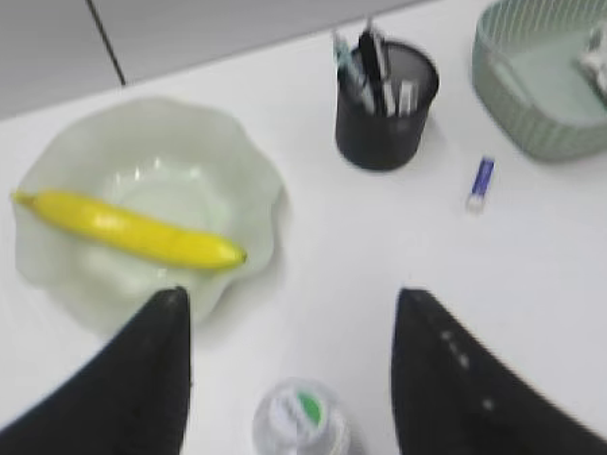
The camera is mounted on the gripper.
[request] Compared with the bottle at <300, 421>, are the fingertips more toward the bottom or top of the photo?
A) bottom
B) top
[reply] B
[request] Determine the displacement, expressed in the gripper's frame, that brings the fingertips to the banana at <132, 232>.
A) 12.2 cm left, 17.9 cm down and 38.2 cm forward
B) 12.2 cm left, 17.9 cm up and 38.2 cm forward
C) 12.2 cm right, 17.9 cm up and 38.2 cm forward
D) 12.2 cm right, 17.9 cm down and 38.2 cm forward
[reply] A
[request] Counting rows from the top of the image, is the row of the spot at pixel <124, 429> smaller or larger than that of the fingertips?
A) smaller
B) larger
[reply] B
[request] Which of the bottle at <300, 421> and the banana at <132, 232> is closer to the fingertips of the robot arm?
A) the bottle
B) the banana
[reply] A
